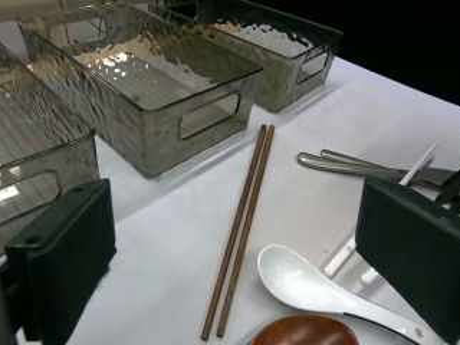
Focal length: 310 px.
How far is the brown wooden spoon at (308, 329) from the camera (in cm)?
19.9
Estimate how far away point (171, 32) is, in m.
0.41
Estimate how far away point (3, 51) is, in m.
0.31
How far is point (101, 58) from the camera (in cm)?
46.7
